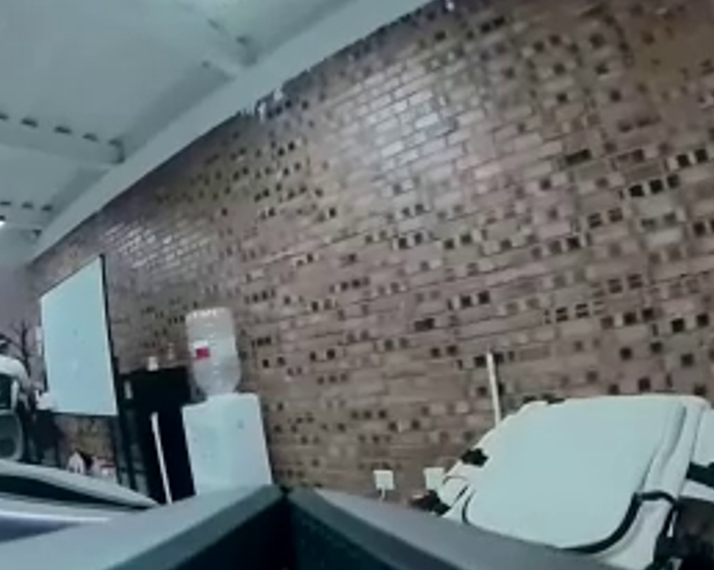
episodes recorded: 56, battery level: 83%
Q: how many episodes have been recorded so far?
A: 56 episodes have been recorded.
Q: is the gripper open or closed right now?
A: it looks closed, with the two dark parts meeting at the bottom of the view.
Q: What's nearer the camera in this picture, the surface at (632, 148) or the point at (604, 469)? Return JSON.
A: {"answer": "point at (604, 469)"}
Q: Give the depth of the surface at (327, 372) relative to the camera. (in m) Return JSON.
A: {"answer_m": 1.95}
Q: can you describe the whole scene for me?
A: the camera looks up at a brown brick wall dotted with small dark gaps, under a pale ceiling with beams. on the left there's a big white panel and a water dispenser with a clear bottle on top. a bulky white object with dark trim sits at the lower right, and dark gripper parts run along the bottom edge.
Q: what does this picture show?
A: it shows an indoor room with a long brick wall, a water dispenser, a whiteboard-like panel and some white equipment, seen from a low angle.
